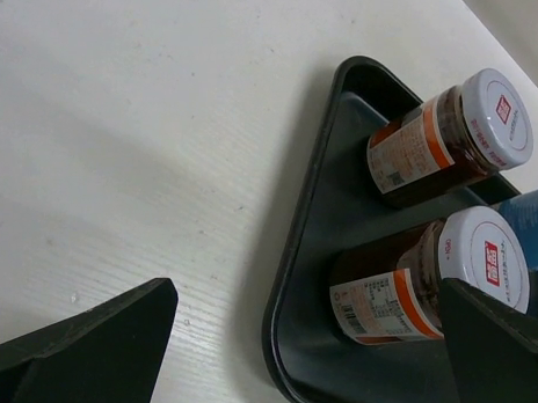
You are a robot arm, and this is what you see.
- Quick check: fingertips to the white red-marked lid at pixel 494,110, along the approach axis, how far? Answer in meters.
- 0.14 m
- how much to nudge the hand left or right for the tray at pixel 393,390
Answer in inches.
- right 2 in
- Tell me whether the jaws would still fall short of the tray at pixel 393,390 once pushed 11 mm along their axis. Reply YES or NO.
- YES
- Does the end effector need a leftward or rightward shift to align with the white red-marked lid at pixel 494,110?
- right
